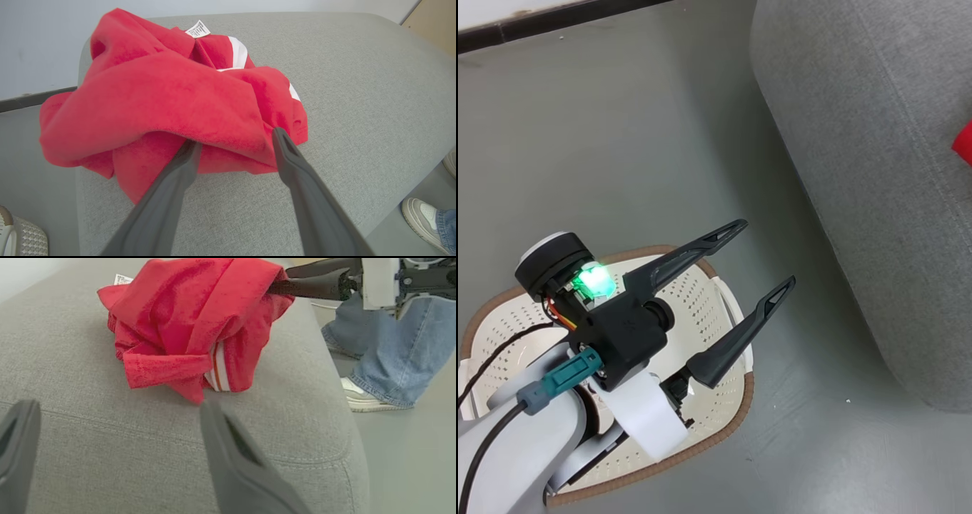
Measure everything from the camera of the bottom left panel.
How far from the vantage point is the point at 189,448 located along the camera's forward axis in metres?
0.42

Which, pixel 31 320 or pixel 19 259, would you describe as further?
pixel 19 259

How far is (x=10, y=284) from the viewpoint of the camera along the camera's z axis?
0.95 m

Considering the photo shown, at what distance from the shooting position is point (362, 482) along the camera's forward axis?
0.47 m

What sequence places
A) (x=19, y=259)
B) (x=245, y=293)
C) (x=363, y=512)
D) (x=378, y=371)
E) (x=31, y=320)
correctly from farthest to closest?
(x=378, y=371) > (x=19, y=259) > (x=31, y=320) > (x=363, y=512) > (x=245, y=293)

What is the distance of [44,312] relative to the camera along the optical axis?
584 mm

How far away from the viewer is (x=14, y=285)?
0.97m

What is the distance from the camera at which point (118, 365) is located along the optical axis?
478mm

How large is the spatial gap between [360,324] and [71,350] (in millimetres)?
1216

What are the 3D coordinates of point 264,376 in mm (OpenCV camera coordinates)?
(42, -12, 509)

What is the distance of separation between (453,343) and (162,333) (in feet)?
3.04

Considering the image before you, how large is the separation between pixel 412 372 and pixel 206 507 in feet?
3.19

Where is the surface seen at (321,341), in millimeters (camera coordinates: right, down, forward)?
(141, -69, 673)

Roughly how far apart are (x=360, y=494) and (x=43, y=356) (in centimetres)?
39.4

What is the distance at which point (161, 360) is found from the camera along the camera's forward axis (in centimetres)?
39.1

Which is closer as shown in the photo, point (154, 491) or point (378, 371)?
point (154, 491)

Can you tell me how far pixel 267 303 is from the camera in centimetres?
44.5

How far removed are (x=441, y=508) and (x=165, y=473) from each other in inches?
30.50

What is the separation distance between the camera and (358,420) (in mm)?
1253

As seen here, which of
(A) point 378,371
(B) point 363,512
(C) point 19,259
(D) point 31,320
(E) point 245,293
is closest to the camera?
(E) point 245,293

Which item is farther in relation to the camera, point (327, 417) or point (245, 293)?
point (327, 417)

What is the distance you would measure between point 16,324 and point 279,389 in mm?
377

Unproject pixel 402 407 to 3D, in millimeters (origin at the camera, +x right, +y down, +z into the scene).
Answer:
(513, 66, 1359)
